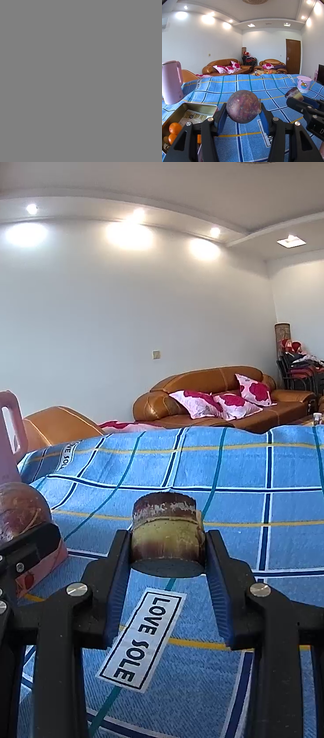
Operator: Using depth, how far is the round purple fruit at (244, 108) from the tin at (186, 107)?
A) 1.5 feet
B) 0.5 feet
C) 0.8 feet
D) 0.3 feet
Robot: C
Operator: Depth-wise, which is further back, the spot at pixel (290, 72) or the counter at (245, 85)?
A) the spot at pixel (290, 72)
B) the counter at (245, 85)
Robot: A
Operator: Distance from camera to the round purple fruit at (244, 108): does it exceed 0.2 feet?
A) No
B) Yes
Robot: B
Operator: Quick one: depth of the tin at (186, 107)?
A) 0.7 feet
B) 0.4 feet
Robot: A
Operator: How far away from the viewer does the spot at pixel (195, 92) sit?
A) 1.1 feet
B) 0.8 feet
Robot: A
